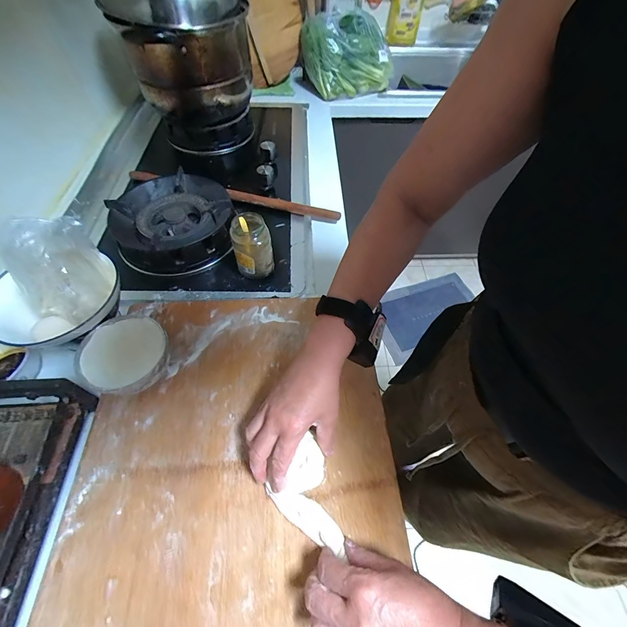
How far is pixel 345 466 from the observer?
0.396m

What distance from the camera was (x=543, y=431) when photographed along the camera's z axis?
269 millimetres

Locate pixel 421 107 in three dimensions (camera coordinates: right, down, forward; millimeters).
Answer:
(390, -742, 1122)

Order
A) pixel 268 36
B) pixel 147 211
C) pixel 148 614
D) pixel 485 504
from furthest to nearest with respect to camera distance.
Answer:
pixel 268 36 > pixel 147 211 > pixel 485 504 > pixel 148 614

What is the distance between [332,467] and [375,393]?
113mm

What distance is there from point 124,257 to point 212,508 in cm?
46.6

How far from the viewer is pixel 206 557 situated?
1.118ft

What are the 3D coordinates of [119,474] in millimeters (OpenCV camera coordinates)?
(-239, 197, 382)

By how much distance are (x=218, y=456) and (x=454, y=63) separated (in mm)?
1743

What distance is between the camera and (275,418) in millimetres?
344

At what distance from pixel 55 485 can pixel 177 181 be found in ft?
1.824

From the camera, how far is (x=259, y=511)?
36.9 cm

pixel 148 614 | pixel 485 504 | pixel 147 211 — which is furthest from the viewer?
pixel 147 211

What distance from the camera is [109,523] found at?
1.160 feet

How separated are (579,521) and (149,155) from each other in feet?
3.460

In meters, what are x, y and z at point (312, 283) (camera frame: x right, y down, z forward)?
(-0.002, -0.056, 0.583)

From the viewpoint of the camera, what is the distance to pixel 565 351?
27.6 centimetres

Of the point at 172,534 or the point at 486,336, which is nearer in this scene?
the point at 486,336

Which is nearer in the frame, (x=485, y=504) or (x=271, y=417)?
(x=271, y=417)

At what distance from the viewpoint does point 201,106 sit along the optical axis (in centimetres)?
72.9

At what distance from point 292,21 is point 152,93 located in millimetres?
606

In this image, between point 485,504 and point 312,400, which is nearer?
point 312,400

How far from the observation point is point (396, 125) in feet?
3.691
